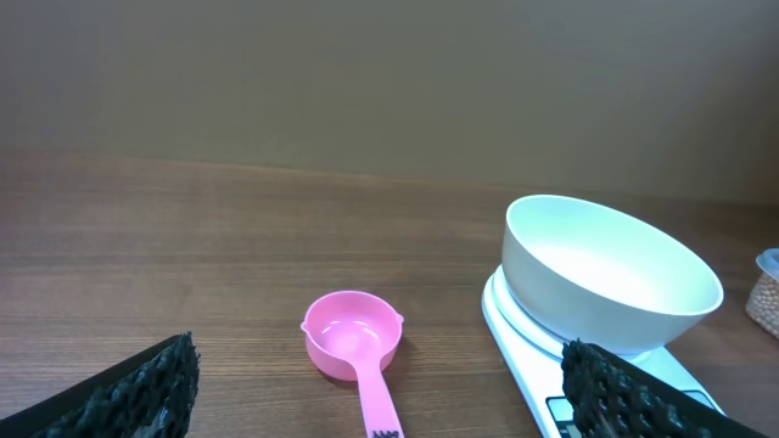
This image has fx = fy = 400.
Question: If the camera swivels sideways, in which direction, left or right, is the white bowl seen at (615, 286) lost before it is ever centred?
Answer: left

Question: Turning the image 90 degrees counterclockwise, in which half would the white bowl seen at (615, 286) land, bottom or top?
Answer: top

